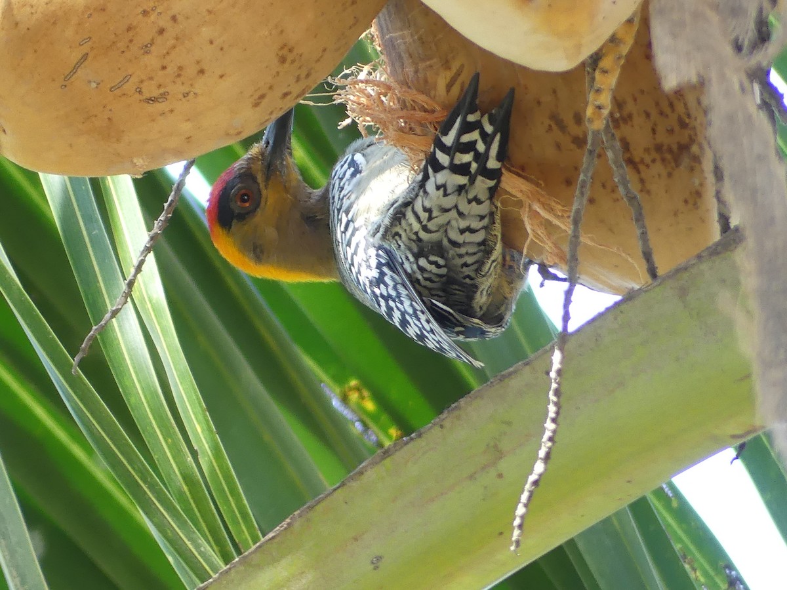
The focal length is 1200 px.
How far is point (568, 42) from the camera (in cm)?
43.2
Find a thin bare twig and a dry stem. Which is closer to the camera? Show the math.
Thin bare twig: at (558, 343), depth ≈ 47.3 cm
Dry stem: at (137, 264), depth ≈ 59.2 cm
Comparison: 47.3 < 59.2
Closer to the camera: thin bare twig
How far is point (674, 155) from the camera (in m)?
0.579
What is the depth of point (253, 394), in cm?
78.6
